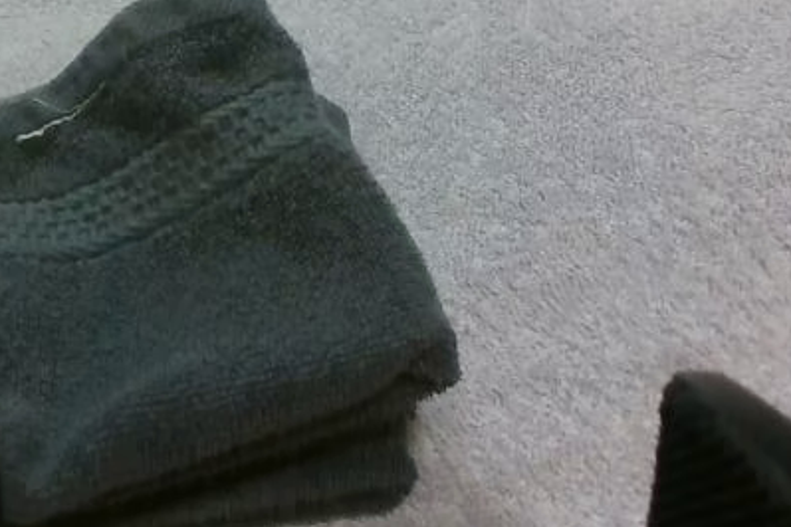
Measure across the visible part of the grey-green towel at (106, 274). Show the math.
Actual size ≈ 15.0 cm
Opposite edges: (10, 98), (243, 526)
Apparent size = sqrt((243 - 10)^2 + (526 - 98)^2) = 487 px
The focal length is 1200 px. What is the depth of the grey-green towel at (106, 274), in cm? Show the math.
Depth = focal length * actual size / apparent size = 1200 * 15.0 / 487 = 37.0 cm
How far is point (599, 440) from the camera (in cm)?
34.0
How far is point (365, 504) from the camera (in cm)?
33.0
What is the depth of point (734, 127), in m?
0.405
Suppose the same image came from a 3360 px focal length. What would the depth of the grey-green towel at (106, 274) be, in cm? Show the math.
Depth = focal length * actual size / apparent size = 3360 * 15.0 / 487 = 103.5 cm
